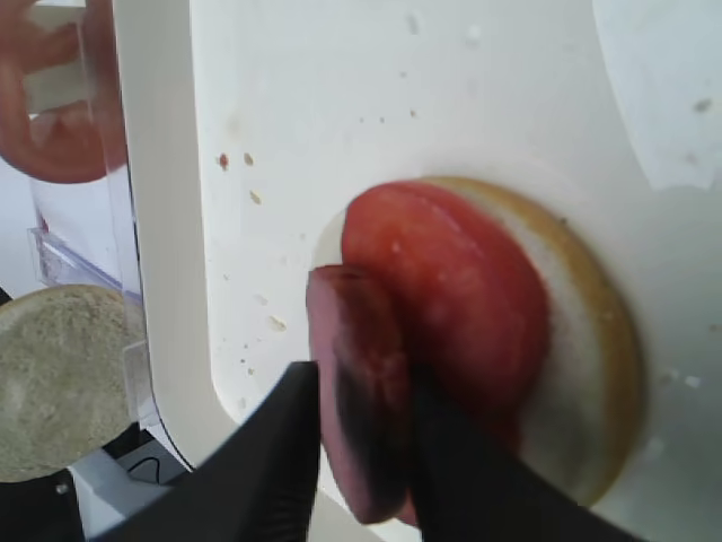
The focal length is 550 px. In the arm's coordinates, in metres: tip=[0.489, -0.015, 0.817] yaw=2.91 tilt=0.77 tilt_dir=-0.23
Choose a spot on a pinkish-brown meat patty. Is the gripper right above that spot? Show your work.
Pinkish-brown meat patty: pixel (361, 384)
Going straight down, the gripper lands at: (363, 406)
Error right in the picture ≈ 0.007 m
Error up in the picture ≈ 0.013 m
Picture right, in the arm's axes = (cos(yaw), sin(yaw)) = (cos(2.91), sin(2.91)) = (-0.973, 0.230)
Picture up, in the arm's axes = (-sin(yaw), cos(yaw)) = (-0.230, -0.973)
Move = error right × picture right + error up × picture up = 0.007 × (-0.973, 0.230) + 0.013 × (-0.230, -0.973) = (-0.010, -0.011) m
New position = tip + move = (0.489, -0.015) + (-0.010, -0.011) = (0.479, -0.026) m
Distance to move = √((-0.010)² + (-0.011)²) = 0.015 m
Lined up (within 0.02 m)? 0.015 < 0.02, so yes
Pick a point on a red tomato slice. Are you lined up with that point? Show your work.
Red tomato slice: pixel (451, 282)
Going straight down, the gripper lands at: (363, 406)
Error right in the picture ≈ 0.008 m
Error up in the picture ≈ 0.027 m
Picture right, in the arm's axes = (cos(yaw), sin(yaw)) = (cos(2.91), sin(2.91)) = (-0.973, 0.230)
Picture up, in the arm's axes = (-sin(yaw), cos(yaw)) = (-0.230, -0.973)
Move = error right × picture right + error up × picture up = 0.008 × (-0.973, 0.230) + 0.027 × (-0.230, -0.973) = (-0.014, -0.024) m
New position = tip + move = (0.489, -0.015) + (-0.014, -0.024) = (0.475, -0.039) m
Distance to move = √((-0.014)² + (-0.024)²) = 0.028 m
Lined up (within 0.02 m)? 0.028 ≥ 0.02, so no
